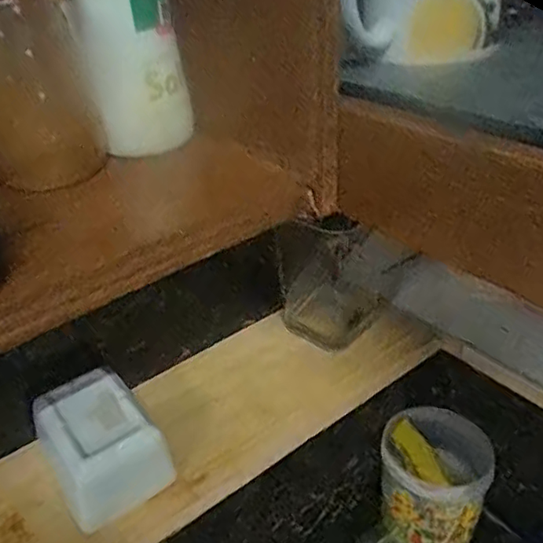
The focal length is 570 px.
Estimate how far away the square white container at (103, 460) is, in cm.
34.8
